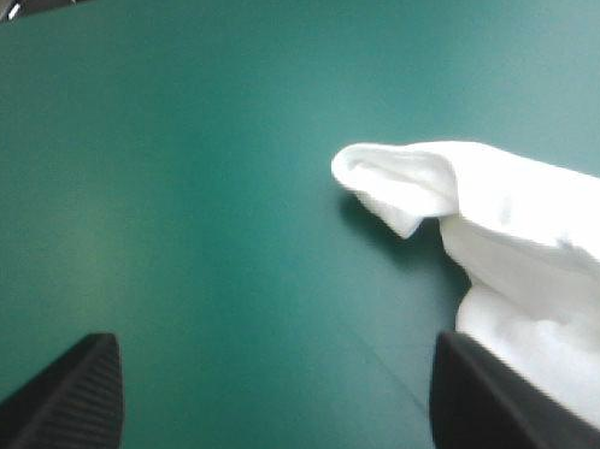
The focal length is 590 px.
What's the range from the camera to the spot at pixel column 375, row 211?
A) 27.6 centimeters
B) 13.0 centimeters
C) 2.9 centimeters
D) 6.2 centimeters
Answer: A
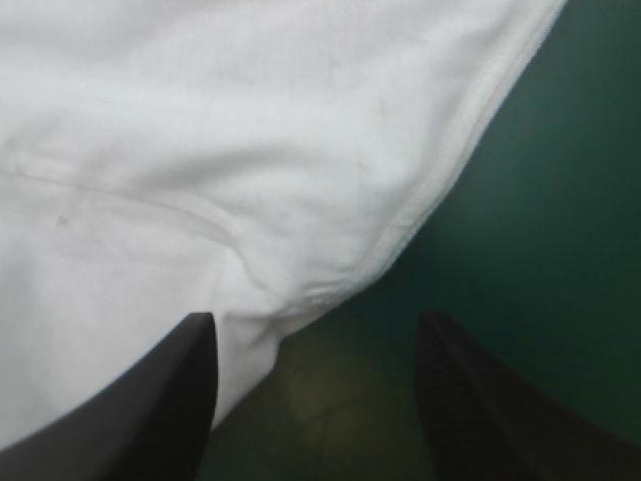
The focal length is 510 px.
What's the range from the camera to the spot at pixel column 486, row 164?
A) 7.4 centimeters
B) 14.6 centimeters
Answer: B
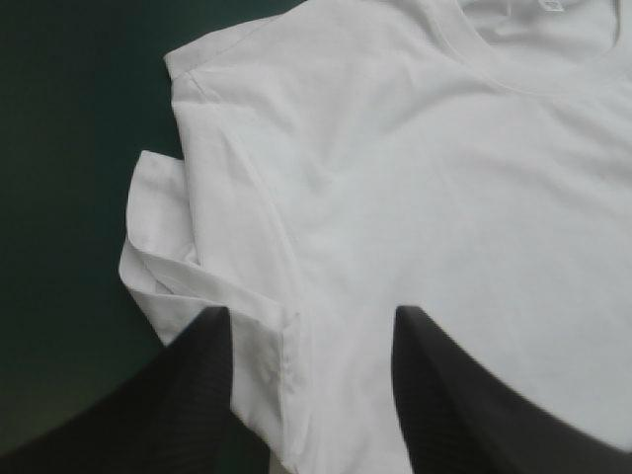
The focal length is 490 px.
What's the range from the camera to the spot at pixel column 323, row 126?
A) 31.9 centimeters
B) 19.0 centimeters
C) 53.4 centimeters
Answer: A
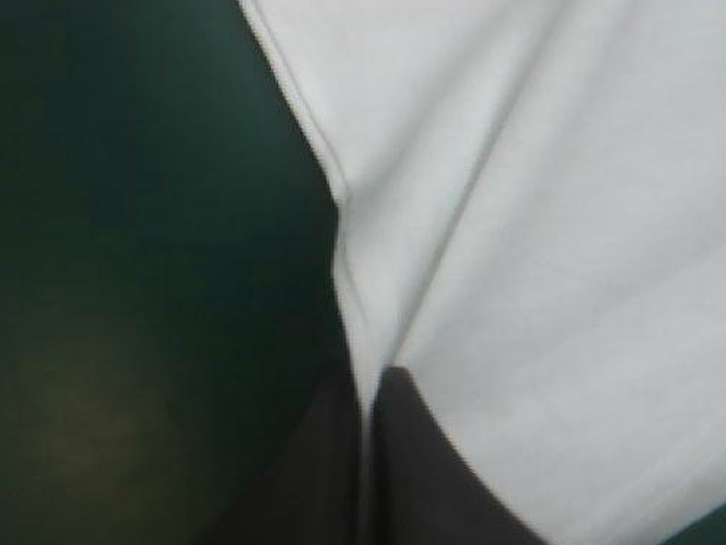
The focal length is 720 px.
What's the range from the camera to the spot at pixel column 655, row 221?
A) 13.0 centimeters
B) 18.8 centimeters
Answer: B
